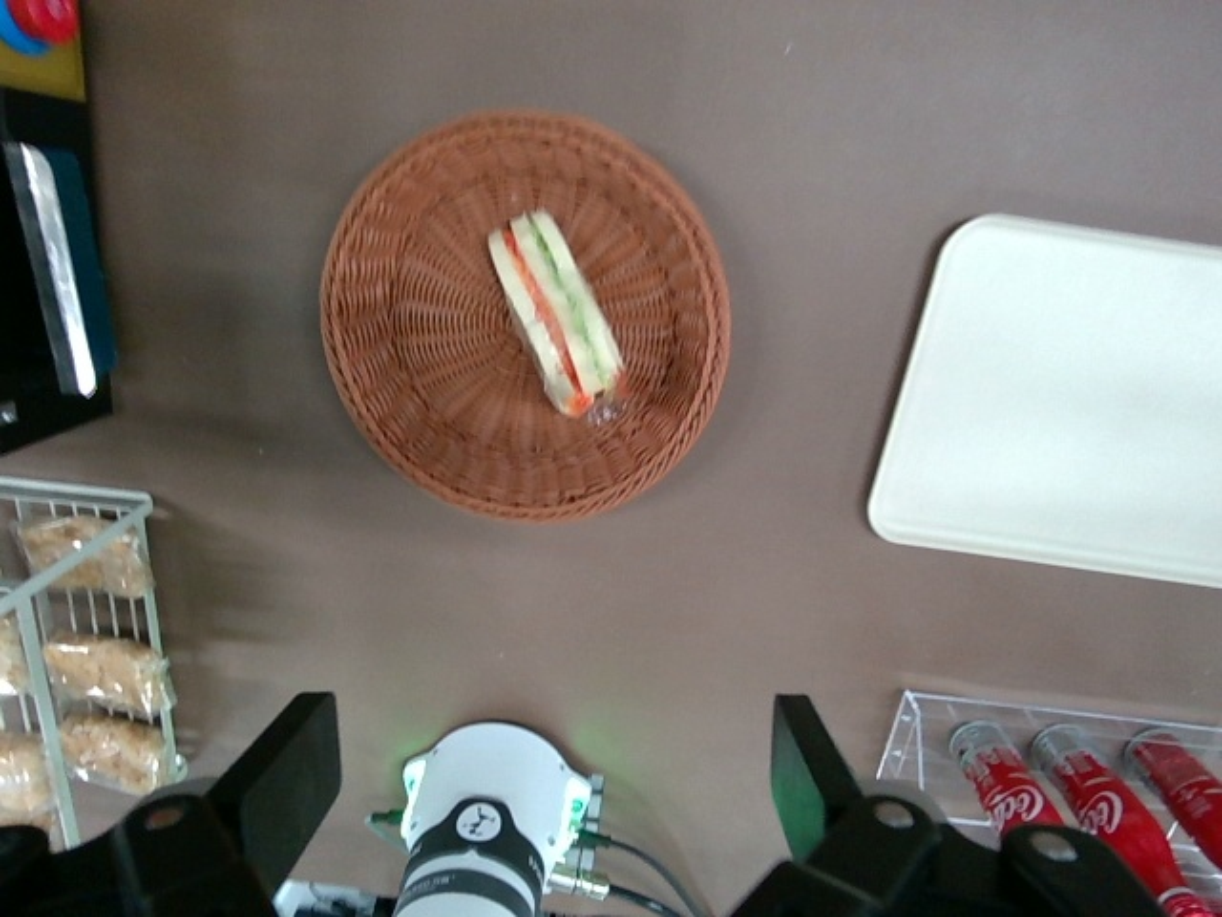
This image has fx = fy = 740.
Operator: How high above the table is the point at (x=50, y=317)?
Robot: Approx. 116 millimetres
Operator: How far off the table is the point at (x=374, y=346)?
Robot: Approx. 27 millimetres
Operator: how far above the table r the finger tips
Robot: Approx. 446 millimetres
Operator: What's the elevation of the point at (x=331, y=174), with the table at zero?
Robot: Approx. 0 millimetres
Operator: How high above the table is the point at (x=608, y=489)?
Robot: Approx. 56 millimetres
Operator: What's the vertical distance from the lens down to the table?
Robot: Approx. 578 millimetres
